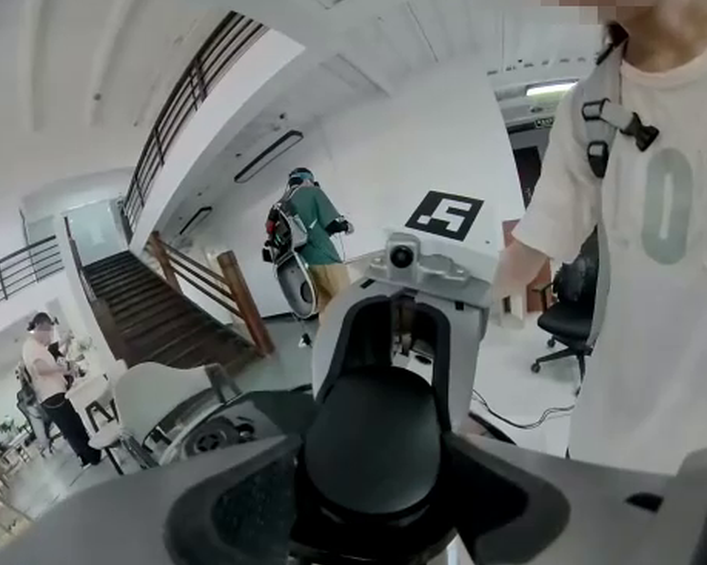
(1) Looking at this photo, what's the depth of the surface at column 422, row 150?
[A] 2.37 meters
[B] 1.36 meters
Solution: [A] 2.37 meters
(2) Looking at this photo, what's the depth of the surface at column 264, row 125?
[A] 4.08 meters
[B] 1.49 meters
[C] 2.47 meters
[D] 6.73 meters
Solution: [C] 2.47 meters
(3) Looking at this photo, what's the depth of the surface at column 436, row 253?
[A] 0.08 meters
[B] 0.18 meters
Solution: [B] 0.18 meters
